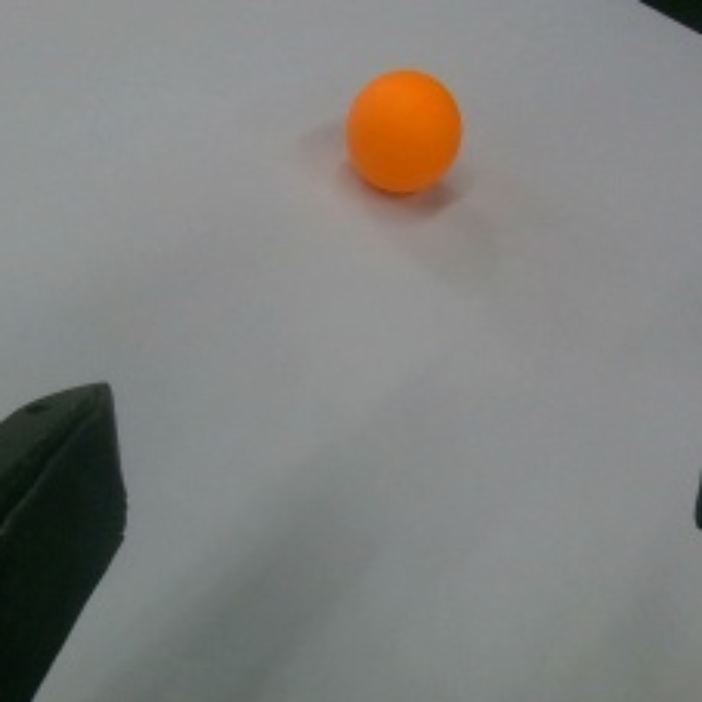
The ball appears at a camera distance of nine inches.
